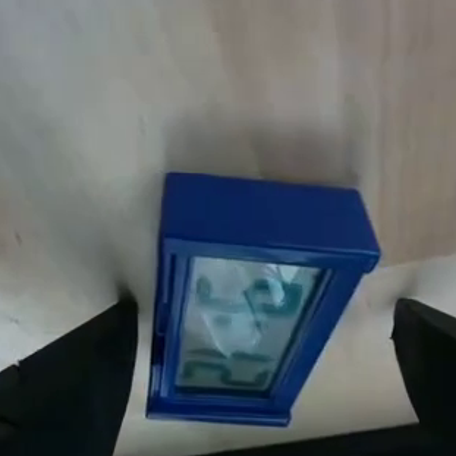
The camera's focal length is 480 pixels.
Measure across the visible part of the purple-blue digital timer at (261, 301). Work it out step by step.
Real size: about 3.5 cm
Opposite edges: (156, 294), (345, 307)
Size in the image = sqrt((345 - 156)^2 + (307 - 294)^2) = 189 px
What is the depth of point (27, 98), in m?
0.075
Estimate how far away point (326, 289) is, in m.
0.087
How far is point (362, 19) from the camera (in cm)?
6.9
